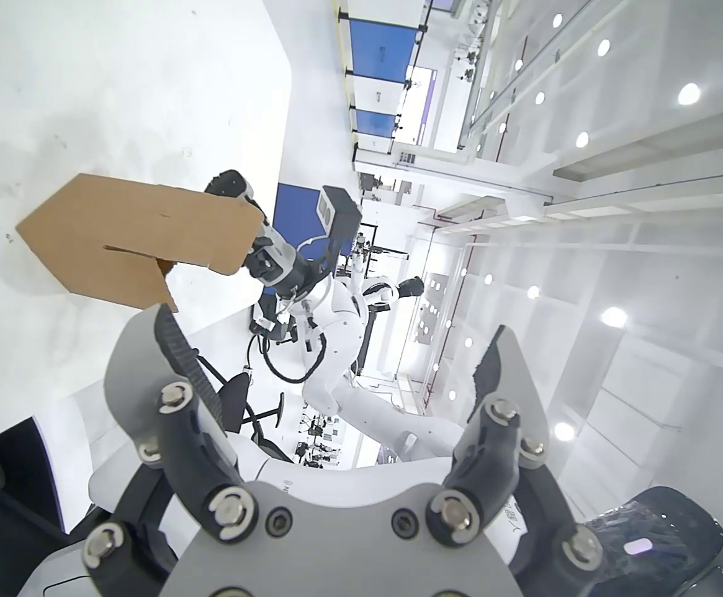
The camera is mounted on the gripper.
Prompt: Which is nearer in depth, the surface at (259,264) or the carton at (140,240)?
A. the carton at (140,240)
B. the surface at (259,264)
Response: A

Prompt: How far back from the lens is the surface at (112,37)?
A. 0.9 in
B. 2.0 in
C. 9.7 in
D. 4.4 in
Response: C

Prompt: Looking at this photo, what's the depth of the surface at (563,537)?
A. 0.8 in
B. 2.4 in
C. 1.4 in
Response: B

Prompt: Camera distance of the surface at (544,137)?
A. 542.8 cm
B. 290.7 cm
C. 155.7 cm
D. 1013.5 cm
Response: A

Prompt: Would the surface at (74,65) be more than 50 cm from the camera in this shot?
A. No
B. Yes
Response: A

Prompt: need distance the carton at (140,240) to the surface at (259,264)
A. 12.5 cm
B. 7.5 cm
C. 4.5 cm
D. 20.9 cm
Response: A

